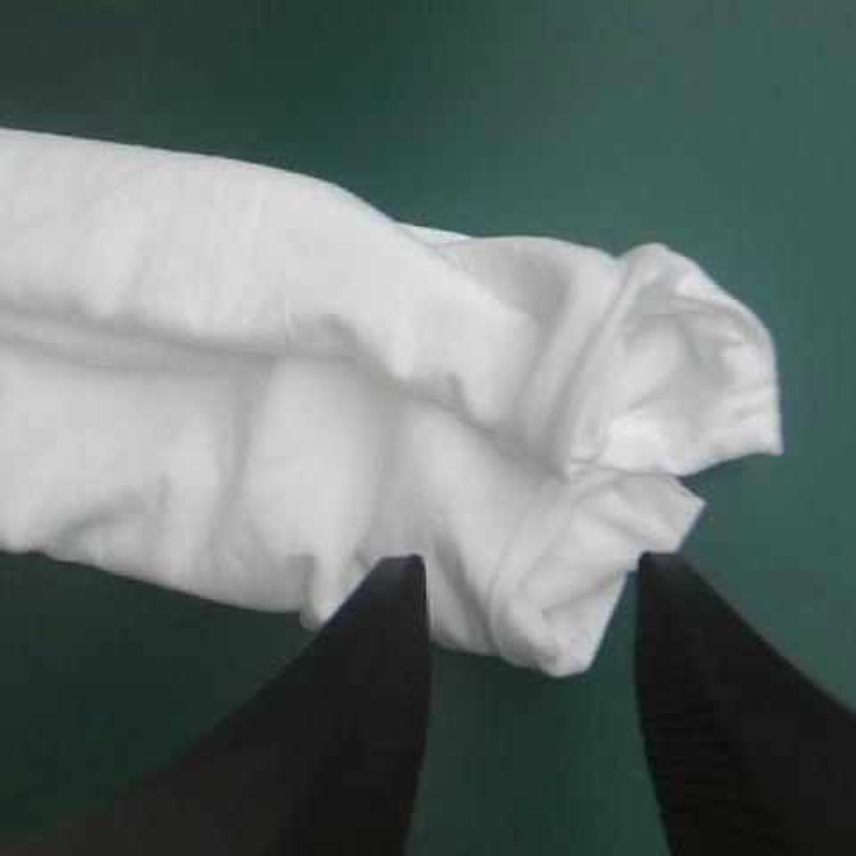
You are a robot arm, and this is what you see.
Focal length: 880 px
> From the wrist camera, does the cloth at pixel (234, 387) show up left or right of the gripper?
Left
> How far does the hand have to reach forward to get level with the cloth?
Roughly 12.9cm
